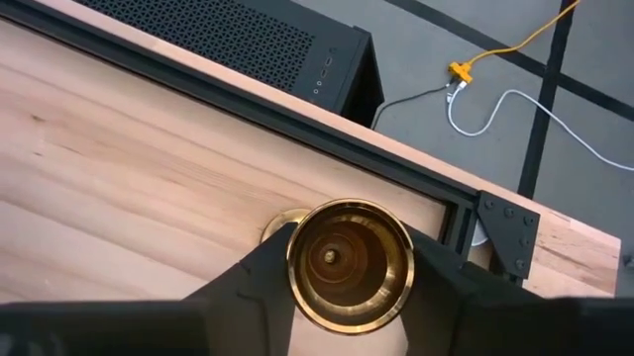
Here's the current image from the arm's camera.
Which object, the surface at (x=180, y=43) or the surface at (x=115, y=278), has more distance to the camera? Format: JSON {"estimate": "surface at (x=180, y=43)"}
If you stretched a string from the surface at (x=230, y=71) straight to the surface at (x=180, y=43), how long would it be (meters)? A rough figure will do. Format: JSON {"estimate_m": 0.23}
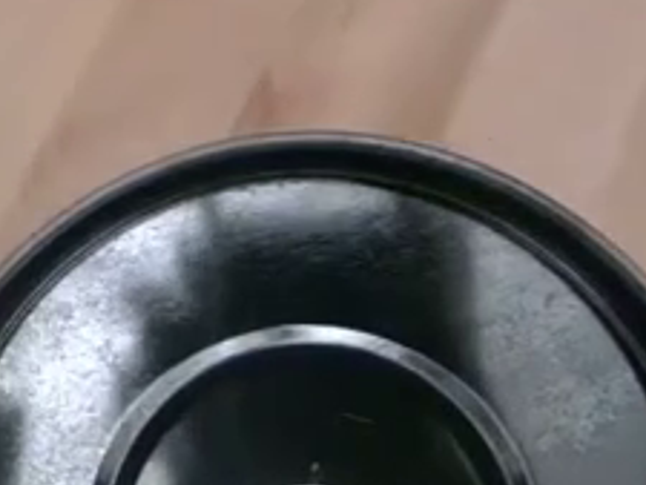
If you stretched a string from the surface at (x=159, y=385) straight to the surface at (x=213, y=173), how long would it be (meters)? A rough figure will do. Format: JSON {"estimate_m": 0.02}
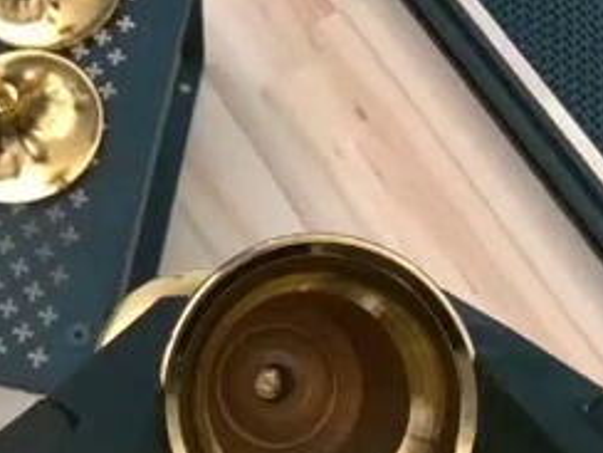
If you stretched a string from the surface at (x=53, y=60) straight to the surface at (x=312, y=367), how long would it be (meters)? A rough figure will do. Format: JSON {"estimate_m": 0.26}
